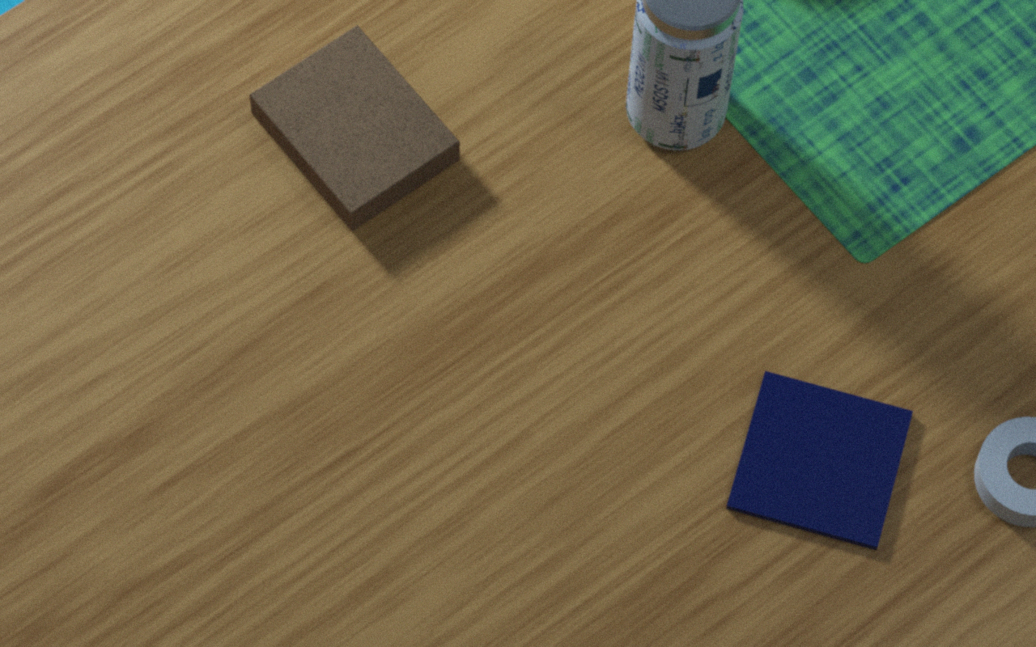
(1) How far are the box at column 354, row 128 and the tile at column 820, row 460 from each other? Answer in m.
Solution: 0.37
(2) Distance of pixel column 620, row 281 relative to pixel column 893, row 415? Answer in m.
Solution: 0.19
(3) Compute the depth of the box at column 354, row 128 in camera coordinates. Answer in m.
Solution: 2.02
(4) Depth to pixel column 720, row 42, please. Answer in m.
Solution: 1.93
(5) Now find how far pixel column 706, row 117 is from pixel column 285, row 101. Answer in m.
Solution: 0.27
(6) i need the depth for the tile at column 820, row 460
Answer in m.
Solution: 1.94
